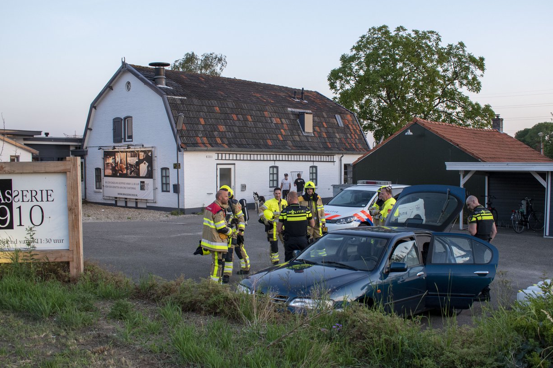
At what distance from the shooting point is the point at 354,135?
35705mm

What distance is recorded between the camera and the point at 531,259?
13772mm

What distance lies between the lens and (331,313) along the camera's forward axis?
5678mm

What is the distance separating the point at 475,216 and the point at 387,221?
5.76ft

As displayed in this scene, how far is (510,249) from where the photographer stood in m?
15.6

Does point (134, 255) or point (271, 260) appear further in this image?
point (134, 255)

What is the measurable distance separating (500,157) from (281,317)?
67.2ft

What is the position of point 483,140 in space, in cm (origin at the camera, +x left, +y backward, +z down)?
(-974, -2545, -207)

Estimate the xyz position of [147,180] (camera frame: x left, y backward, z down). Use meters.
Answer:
(6.60, -28.33, -0.19)

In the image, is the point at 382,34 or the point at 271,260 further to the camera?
the point at 382,34

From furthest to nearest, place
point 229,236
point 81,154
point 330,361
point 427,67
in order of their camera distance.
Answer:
point 427,67
point 81,154
point 229,236
point 330,361

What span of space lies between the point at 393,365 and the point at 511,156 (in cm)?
2235

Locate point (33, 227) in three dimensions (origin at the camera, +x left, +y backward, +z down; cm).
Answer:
(374, -858, 67)

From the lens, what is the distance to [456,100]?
4086 centimetres

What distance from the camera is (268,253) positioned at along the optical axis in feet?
44.4

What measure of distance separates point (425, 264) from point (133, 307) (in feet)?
13.2

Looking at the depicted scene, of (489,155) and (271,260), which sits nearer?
(271,260)

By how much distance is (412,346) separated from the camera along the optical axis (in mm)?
4860

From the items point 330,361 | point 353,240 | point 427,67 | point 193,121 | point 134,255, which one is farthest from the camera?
point 427,67

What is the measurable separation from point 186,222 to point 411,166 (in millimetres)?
10203

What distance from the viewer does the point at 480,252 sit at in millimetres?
8132

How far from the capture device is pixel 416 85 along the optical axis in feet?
131

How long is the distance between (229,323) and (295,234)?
4.51m
